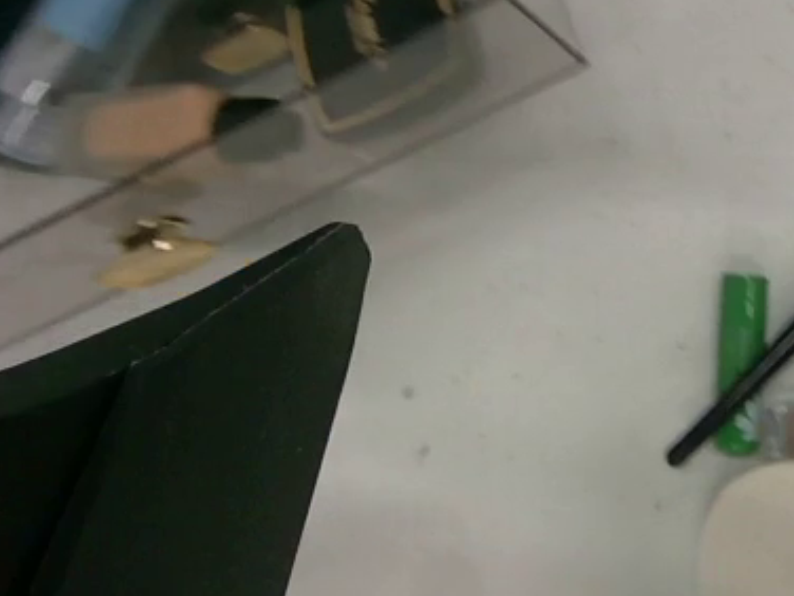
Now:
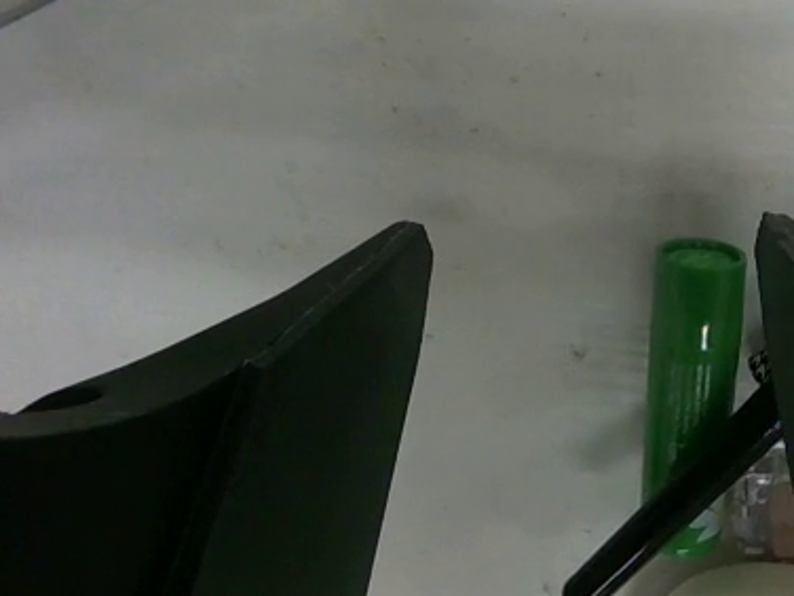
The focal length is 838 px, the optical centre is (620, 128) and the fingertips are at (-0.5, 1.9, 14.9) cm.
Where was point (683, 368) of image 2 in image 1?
[738, 330]
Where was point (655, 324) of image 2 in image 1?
[722, 309]
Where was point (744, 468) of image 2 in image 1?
[771, 391]
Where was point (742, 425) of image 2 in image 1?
[771, 362]
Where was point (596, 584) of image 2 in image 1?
[685, 447]
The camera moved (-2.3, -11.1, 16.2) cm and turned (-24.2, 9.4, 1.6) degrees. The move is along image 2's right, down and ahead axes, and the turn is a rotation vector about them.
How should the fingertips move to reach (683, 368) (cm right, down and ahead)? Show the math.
In image 1: (738, 330)
Lens distortion: small
Without the rotation = (738, 330) rotated by (24.2, -9.4, -1.6) degrees = (598, -32)
Disparity in y = -32 - 368 = -400 px
Pixels from centre = -32 - 128 = -160 px
Depth = (focal length × move down - pixels from centre × move ahead) / disparity = (838 × (-11.1) - (-160) × 16.2) / (-400) = (-9301.8 - (-2592)) / (-400) = -6709.8 / (-400) = 16.8 cm
Right of the camera = (x - centre x) × depth / focal length = (683 - 620) × 16.8 / 838 = 1.3 cm
Down from the camera = (y - centre y) × depth / focal length = (368 - 128) × 16.8 / 838 = 4.8 cm
From the fingertips = (right, down, depth) - fingertips = (1.3, 4.8, 16.8) - (-0.5, 1.9, 14.9) = (1.8, 2.9, 1.9) cm
Between the fingers? no
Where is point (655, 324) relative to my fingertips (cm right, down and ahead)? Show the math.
In image 1: (722, 309)
Lens distortion: small
Without the rotation = (722, 309) rotated by (24.2, -9.4, -1.6) degrees = (582, -52)
Disparity in y = -52 - 324 = -376 px
Pixels from centre = -52 - 128 = -180 px
Depth = (focal length × move down - pixels from centre × move ahead) / disparity = (838 × (-11.1) - (-180) × 16.2) / (-376) = (-9301.8 - (-2916)) / (-376) = -6385.8 / (-376) = 17.0 cm
Right of the camera = (x - centre x) × depth / focal length = (655 - 620) × 17.0 / 838 = 0.7 cm
Down from the camera = (y - centre y) × depth / focal length = (324 - 128) × 17.0 / 838 = 4.0 cm
From the fingertips = (right, down, depth) - fingertips = (0.7, 4.0, 17.0) - (-0.5, 1.9, 14.9) = (1.2, 2.1, 2.1) cm
Between the fingers? no
